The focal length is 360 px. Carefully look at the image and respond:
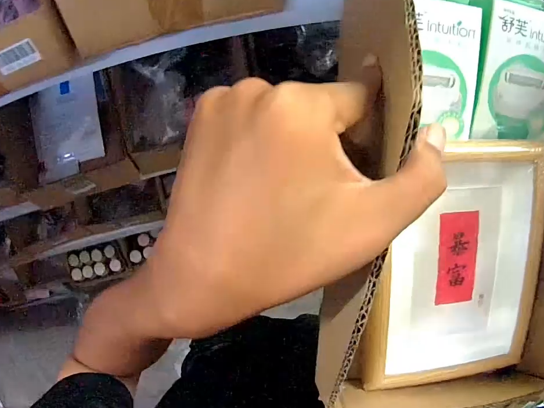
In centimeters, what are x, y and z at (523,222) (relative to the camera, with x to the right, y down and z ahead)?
(20.2, 1.9, 23.7)

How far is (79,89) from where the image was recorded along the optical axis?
53.1 cm

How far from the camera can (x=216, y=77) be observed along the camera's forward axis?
0.500 meters

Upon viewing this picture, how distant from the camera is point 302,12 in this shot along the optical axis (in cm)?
32.9

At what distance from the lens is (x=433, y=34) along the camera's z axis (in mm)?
206

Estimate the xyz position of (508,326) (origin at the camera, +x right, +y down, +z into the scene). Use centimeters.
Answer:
(20.5, 11.4, 25.3)

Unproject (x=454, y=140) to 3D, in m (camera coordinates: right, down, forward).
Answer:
(0.135, -0.046, 0.238)

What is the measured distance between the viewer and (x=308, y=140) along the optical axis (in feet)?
0.371

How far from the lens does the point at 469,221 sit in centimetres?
24.1

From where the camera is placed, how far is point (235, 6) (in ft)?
0.976

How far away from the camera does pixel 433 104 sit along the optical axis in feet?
0.760

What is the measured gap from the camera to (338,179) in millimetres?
119
